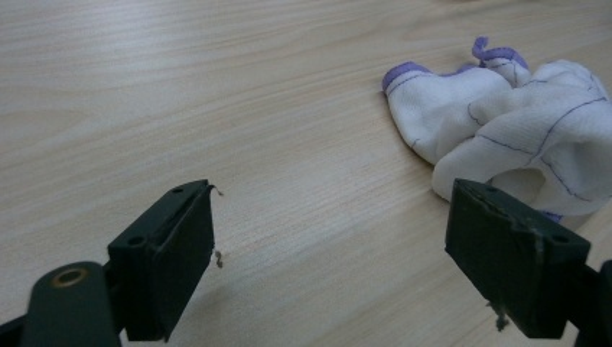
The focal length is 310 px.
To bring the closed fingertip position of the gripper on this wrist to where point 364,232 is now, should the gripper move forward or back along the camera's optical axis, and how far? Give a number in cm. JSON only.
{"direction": "forward", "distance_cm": 2.4}

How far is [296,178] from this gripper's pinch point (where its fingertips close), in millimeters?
35

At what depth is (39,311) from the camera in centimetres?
5.1

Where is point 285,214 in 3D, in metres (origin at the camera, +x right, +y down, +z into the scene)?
(-0.009, 0.017, 0.134)

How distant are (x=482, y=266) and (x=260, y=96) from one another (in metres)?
0.130

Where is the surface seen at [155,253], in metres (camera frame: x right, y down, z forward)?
(-0.030, 0.016, 0.063)

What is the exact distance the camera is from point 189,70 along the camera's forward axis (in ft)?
0.550

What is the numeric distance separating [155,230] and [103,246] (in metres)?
0.066

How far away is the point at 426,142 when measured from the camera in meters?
0.161

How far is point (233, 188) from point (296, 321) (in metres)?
0.060

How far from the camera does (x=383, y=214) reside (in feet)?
0.471

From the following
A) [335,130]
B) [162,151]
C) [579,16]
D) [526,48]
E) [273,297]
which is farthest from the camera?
[579,16]

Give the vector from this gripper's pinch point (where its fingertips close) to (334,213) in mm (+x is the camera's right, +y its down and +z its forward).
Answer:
(3, 10, 26)

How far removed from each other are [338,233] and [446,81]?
0.110 meters

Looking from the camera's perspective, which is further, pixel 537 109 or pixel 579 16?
pixel 579 16

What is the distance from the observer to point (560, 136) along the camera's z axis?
114 millimetres

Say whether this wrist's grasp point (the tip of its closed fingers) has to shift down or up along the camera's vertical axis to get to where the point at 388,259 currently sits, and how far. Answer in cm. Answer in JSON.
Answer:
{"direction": "down", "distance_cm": 2.9}

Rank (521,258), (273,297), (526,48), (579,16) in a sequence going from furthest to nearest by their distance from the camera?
(579,16) > (526,48) > (273,297) > (521,258)

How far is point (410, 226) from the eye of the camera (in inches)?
5.63

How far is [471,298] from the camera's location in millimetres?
130

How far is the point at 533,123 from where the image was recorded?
0.385 feet

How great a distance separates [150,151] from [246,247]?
6.1cm

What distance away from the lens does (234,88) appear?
167 mm

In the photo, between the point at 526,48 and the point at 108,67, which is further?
the point at 526,48

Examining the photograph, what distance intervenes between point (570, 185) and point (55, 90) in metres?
0.227

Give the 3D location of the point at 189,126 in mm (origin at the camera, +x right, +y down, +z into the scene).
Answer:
(-55, -22, 149)

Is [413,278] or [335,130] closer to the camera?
[413,278]
